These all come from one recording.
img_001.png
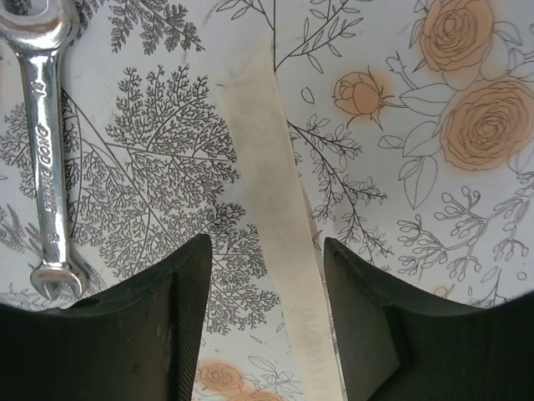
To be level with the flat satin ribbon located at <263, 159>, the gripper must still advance 2.4 centimetres.
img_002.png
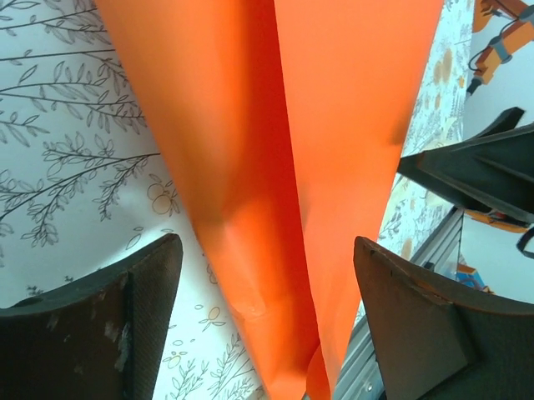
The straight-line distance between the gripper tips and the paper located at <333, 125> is 8.5 centimetres.
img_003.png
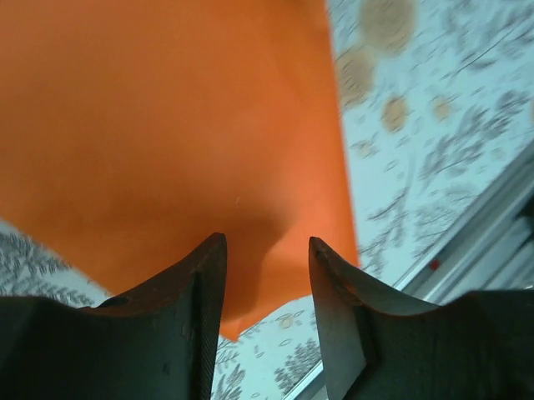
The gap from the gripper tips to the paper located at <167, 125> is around 7.1 centimetres.
